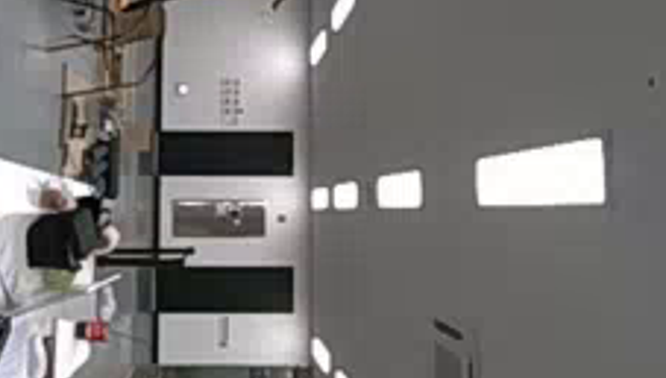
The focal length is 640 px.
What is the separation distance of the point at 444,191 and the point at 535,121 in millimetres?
1267

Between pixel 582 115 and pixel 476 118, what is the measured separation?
1084 millimetres

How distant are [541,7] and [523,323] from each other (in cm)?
157.4

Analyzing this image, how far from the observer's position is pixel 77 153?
14.995 feet

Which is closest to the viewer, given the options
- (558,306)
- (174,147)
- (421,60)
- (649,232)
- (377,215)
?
(649,232)

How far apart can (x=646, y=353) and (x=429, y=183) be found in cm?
232.8

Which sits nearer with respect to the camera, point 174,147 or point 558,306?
point 558,306

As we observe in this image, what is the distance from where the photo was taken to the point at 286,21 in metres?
8.204

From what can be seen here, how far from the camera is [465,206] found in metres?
4.095

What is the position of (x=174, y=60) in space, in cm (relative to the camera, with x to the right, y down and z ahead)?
(-205.1, -167.4, 794.9)

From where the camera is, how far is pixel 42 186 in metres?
1.578

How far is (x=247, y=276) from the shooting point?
847.1 centimetres

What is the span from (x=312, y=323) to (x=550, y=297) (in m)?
5.875

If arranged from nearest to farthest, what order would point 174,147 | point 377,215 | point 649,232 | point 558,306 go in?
1. point 649,232
2. point 558,306
3. point 377,215
4. point 174,147

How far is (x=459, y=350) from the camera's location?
4212 mm

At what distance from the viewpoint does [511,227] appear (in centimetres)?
350.5

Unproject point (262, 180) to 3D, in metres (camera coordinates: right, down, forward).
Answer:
(-0.943, -0.122, 8.338)

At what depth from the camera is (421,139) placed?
488.9 centimetres

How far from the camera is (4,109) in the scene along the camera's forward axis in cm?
320.4

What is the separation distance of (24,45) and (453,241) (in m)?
2.973

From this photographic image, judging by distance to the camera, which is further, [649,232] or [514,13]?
[514,13]

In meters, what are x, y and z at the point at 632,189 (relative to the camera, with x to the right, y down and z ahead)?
(1.109, -0.007, 2.571)
